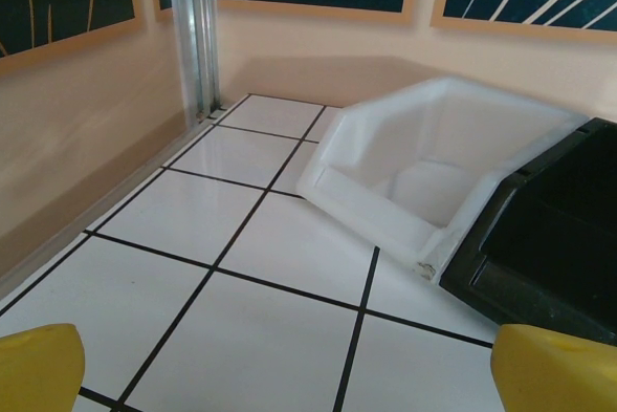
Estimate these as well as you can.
Input: In a per-half count of items, which half's total, right or left, does the white bin at x=409, y=165 add to?
Output: Right.
Input: If this photo were printed and then turned round through a half circle, which side would the white bin at x=409, y=165 be on, left or right?
Output: Left.
